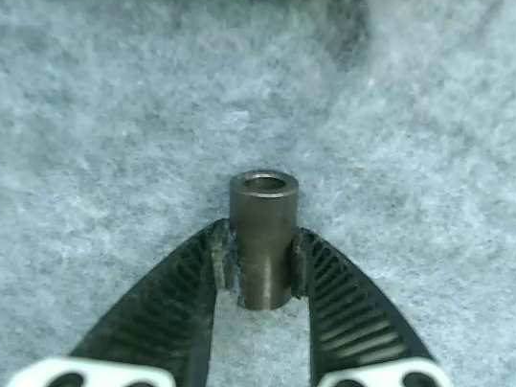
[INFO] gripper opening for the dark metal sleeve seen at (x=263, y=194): 0.6 inches
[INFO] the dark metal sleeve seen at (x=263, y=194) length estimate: 1.4 inches
